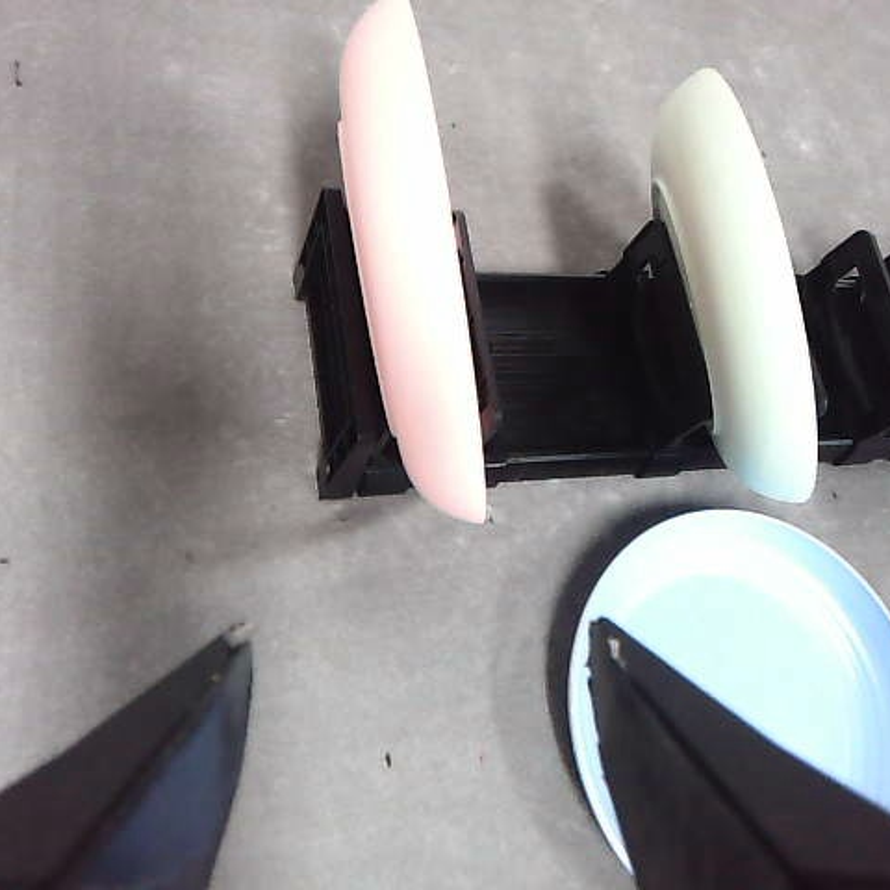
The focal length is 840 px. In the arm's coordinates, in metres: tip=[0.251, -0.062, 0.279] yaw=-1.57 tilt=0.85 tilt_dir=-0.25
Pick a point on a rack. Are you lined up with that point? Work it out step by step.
Rack: at (555, 369)
Where the gripper would land if it went straight down: (256, 787)
Error right in the image ≈ 0.139 m
Error up in the image ≈ 0.209 m
Image right, in the arm's axes = (cos(yaw), sin(yaw)) = (cos(-1.57), sin(-1.57)) = (0.001, -1.000)
Image up, in the arm's axes = (-sin(yaw), cos(yaw)) = (1.000, 0.001)
Move = error right × image right + error up × image up = 0.139 × (0.001, -1.000) + 0.209 × (1.000, 0.001) = (0.209, -0.139) m
New position = tip + move = (0.251, -0.062) + (0.209, -0.139) = (0.460, -0.201) m
Length of the move = √(0.209² + (-0.139)²) = 0.251 m
Lined up (within 0.02 m)? 0.251 ≥ 0.02, so no
